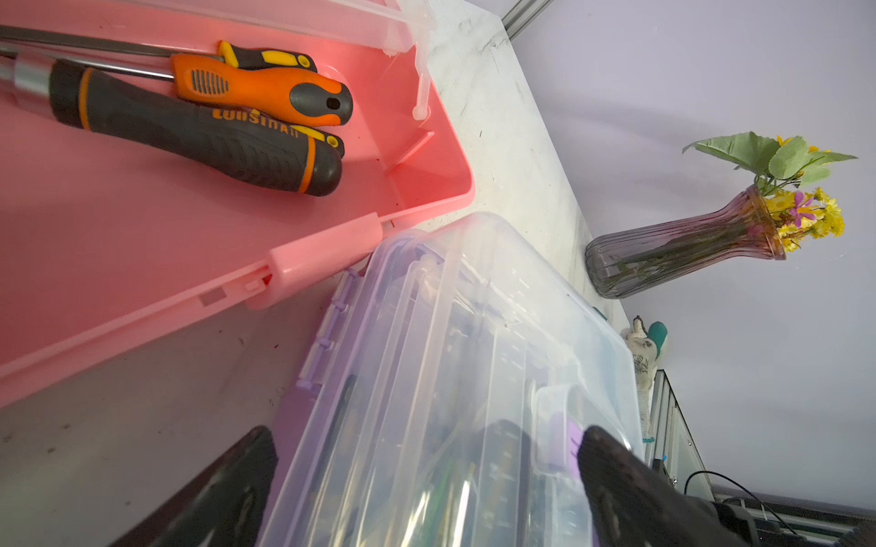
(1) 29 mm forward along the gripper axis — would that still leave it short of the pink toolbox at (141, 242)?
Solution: yes
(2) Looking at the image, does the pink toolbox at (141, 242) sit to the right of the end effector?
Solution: no
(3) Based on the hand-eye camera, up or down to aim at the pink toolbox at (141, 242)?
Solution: up
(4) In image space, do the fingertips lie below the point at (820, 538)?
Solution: no
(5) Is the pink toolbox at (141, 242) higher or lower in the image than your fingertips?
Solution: higher
